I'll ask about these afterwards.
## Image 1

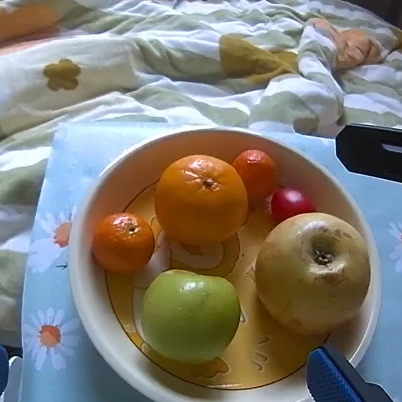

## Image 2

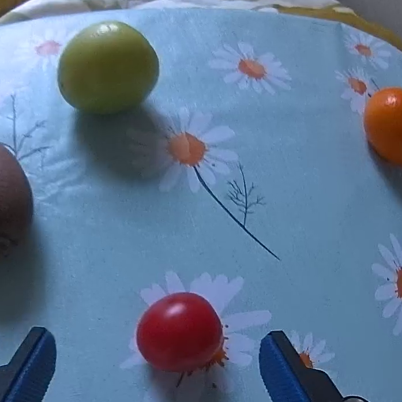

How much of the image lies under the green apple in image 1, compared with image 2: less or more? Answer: less
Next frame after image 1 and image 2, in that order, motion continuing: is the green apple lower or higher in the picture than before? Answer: higher
